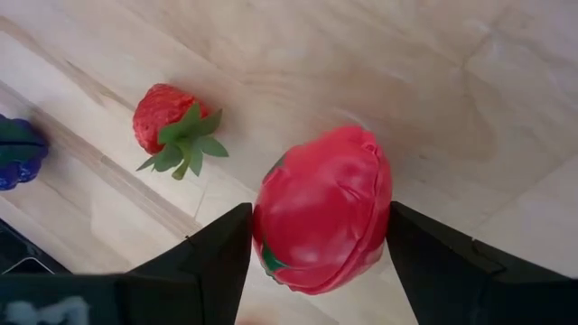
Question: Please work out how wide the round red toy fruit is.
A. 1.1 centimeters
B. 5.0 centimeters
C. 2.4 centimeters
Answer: B. 5.0 centimeters

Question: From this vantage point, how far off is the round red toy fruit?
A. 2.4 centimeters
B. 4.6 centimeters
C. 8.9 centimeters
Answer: C. 8.9 centimeters

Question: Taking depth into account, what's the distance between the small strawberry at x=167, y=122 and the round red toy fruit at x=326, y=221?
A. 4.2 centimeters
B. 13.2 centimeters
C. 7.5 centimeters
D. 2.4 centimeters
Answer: C. 7.5 centimeters

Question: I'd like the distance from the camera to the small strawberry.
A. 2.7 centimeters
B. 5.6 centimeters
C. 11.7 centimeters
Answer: C. 11.7 centimeters

